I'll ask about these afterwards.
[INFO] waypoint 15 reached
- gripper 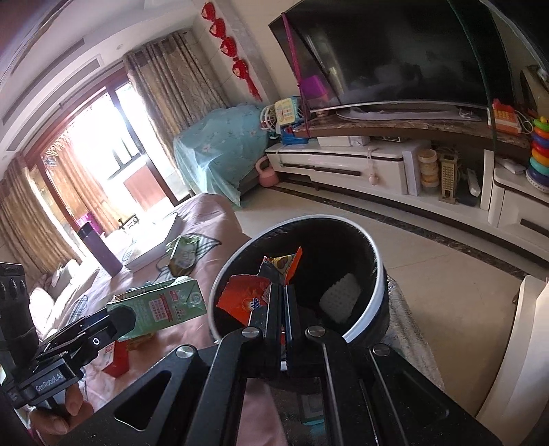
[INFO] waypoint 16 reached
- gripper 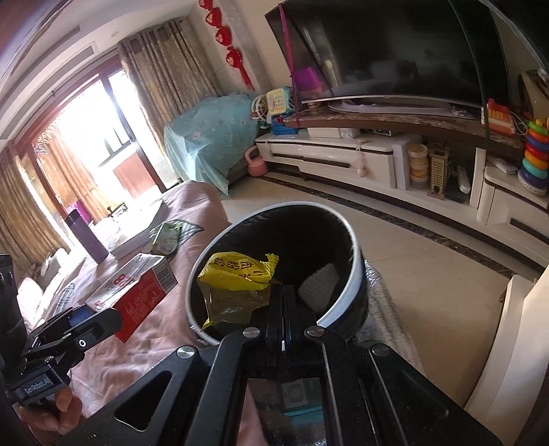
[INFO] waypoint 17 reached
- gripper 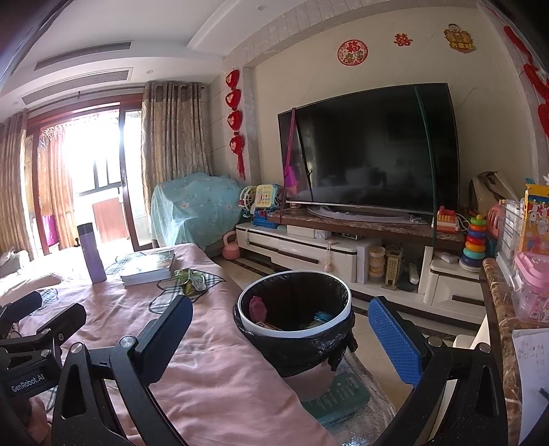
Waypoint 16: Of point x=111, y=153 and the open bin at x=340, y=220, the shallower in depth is the open bin at x=340, y=220.
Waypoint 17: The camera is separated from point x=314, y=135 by 1.3 m.
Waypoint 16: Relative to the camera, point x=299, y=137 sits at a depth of 1.2 m.
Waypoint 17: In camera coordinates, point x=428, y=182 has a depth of 0.9 m.
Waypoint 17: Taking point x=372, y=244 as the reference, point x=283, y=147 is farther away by 0.4 m.
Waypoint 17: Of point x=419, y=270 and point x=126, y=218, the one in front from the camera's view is point x=419, y=270.
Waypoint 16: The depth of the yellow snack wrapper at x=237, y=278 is 0.1 m.
